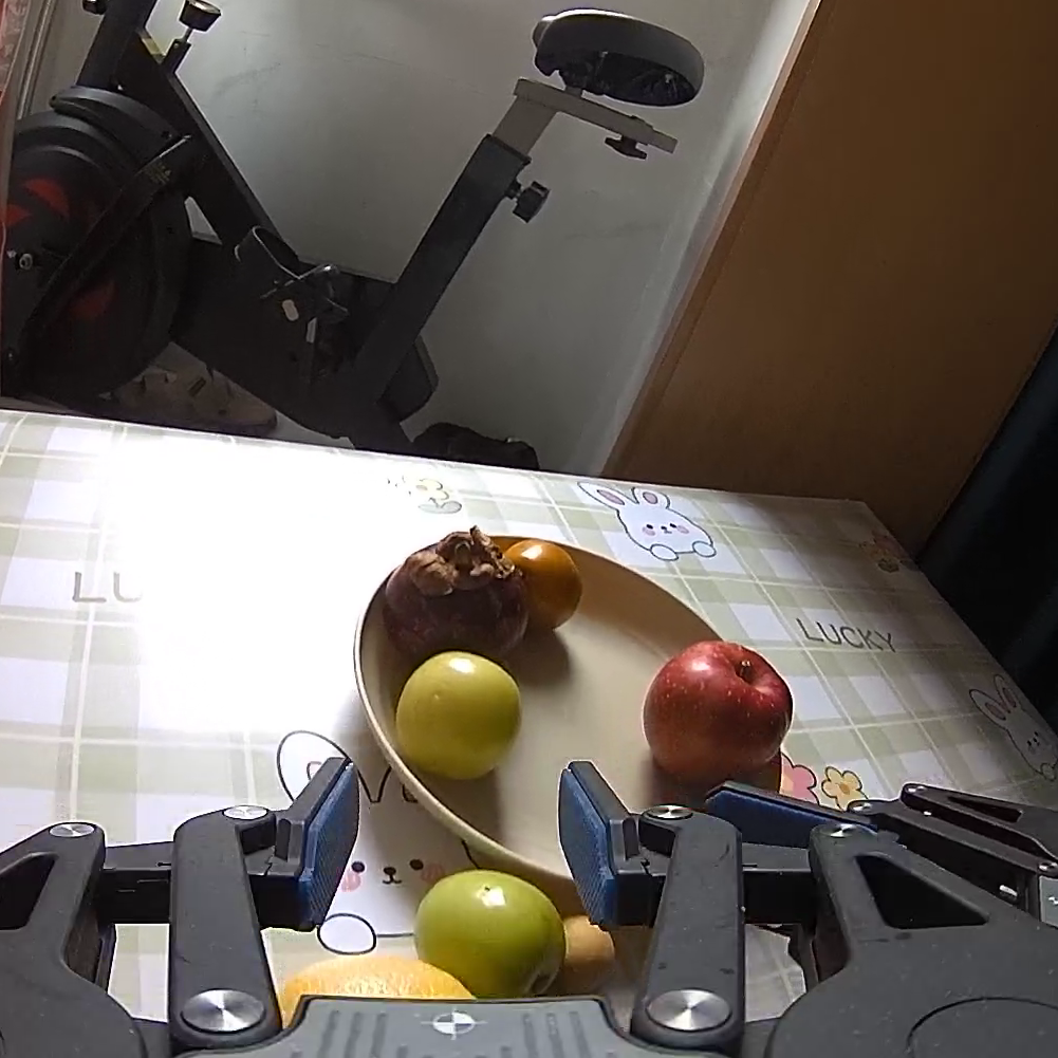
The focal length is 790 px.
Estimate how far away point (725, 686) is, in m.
0.299
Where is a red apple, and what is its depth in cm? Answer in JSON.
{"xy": [715, 715], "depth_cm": 29.7}
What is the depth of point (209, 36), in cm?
103.6
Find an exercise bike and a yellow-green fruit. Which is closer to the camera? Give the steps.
Exercise bike: pixel (110, 275), depth: about 101.7 cm
Yellow-green fruit: pixel (457, 715), depth: about 27.9 cm
Comparison: 27.9 < 101.7
Closer to the camera: yellow-green fruit
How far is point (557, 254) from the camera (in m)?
1.214
